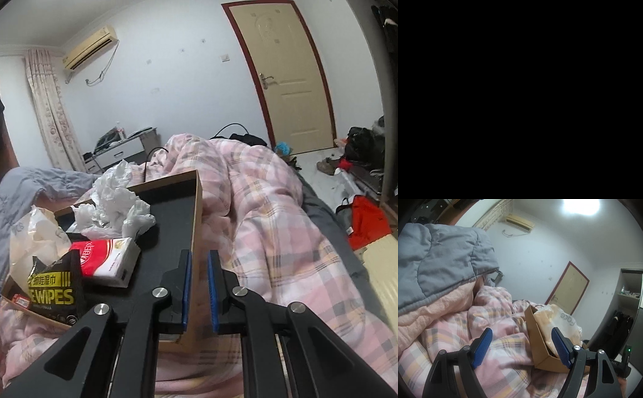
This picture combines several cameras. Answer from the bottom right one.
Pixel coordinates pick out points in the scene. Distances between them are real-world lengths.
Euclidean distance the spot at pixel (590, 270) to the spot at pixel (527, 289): 2.0 meters.
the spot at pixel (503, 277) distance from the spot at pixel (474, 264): 1.9 meters.
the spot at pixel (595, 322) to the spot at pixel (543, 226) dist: 2.6 meters.
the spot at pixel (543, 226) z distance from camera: 1.8 meters.
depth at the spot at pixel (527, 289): 2.1 meters.
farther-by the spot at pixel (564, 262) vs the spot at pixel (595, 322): 0.6 meters.
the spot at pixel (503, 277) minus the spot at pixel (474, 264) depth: 1.8 meters.
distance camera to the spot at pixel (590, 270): 2.1 meters.
